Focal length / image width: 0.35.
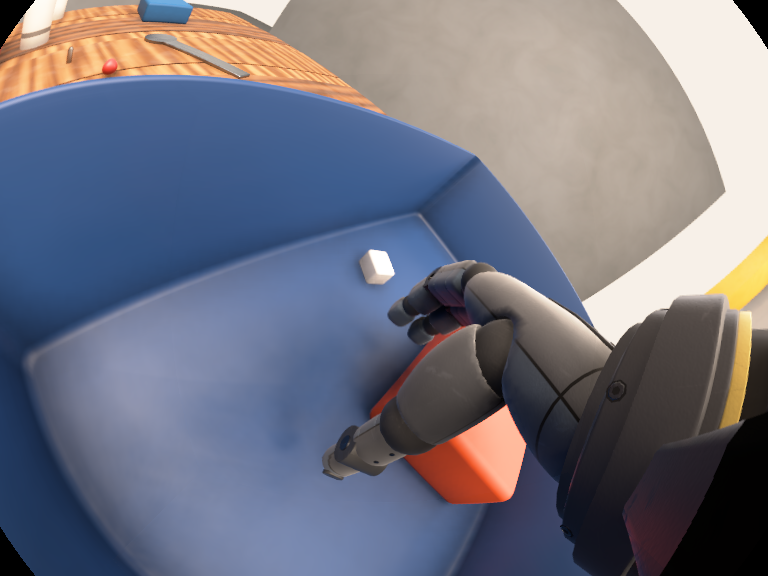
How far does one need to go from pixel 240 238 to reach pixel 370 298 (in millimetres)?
122

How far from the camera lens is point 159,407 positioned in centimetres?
9.5

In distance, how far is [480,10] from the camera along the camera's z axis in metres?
1.323

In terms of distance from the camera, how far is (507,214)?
12.87 inches

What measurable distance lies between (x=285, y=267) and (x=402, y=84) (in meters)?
2.533

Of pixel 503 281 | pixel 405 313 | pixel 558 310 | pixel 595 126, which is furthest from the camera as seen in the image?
pixel 595 126

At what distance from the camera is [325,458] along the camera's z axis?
0.103m

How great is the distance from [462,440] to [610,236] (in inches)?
113.41

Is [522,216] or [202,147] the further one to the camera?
[522,216]

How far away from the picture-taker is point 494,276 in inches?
3.74

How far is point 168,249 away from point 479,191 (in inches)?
13.72

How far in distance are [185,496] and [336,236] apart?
0.234 meters

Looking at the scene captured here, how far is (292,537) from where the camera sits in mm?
97

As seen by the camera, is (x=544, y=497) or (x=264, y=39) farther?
(x=264, y=39)

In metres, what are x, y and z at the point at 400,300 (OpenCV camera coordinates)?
(0.011, 0.008, 0.177)

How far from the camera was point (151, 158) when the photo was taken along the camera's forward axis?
62mm

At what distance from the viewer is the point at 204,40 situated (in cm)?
31.6

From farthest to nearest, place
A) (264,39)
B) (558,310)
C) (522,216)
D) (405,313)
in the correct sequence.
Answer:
(264,39) > (522,216) > (405,313) > (558,310)

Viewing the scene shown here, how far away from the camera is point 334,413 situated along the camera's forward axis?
0.523ft

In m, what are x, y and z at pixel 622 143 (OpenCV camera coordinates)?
(2.084, -1.263, 1.486)

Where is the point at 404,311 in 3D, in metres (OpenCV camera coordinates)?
(0.013, 0.015, 0.172)

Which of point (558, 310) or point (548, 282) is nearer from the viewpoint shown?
point (558, 310)

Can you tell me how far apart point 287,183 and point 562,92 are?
101.84 inches
